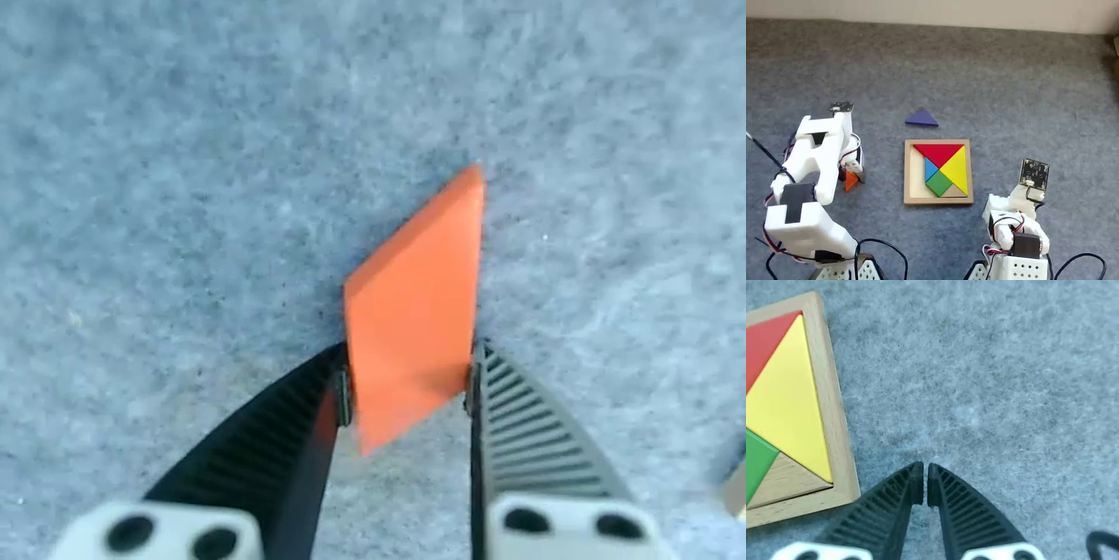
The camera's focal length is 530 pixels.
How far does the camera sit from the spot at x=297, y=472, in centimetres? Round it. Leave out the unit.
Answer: 9
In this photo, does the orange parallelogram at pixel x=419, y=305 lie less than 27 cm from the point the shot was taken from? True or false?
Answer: true
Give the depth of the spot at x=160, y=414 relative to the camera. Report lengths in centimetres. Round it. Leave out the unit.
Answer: 14
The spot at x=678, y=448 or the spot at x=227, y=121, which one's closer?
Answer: spot at x=227, y=121
